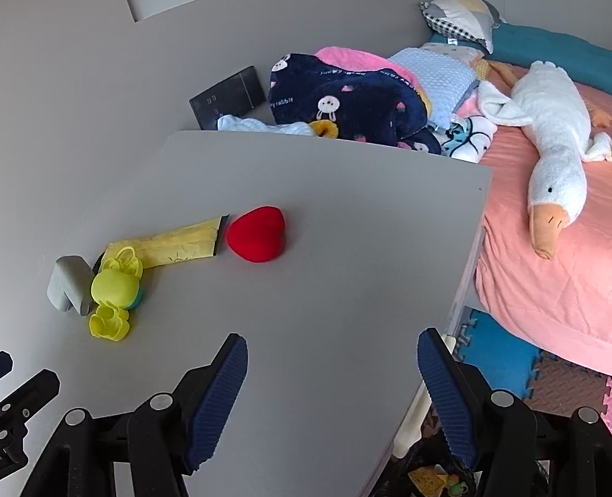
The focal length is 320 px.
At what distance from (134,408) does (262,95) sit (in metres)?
0.630

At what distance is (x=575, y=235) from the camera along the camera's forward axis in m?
0.492

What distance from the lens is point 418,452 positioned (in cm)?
58.8

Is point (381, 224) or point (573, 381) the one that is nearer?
point (381, 224)

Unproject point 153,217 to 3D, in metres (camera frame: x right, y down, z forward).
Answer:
(-0.171, -0.035, 0.326)

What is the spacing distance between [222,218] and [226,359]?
0.645 ft

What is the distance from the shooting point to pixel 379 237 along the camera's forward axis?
0.748 ft

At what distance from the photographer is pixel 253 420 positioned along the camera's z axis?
158mm

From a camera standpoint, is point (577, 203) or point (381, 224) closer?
point (381, 224)

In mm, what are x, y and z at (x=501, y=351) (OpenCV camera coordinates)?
(592, 316, 804)

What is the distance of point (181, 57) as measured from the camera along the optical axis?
0.456m

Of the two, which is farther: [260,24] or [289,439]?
[260,24]

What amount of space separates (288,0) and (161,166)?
522 millimetres

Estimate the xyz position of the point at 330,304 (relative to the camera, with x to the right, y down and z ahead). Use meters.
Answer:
(0.015, 0.035, 0.199)

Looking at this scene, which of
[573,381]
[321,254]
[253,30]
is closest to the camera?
[321,254]

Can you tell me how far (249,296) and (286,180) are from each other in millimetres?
132

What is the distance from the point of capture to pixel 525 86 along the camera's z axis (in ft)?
2.298

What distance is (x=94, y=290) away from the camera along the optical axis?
22.4cm

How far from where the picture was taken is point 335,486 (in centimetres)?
12.5

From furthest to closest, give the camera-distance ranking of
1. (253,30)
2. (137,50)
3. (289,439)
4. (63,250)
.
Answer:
(253,30) → (137,50) → (63,250) → (289,439)

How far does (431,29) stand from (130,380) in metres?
1.961

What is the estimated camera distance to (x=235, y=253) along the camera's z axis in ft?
0.823

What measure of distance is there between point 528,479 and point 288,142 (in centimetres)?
36.9
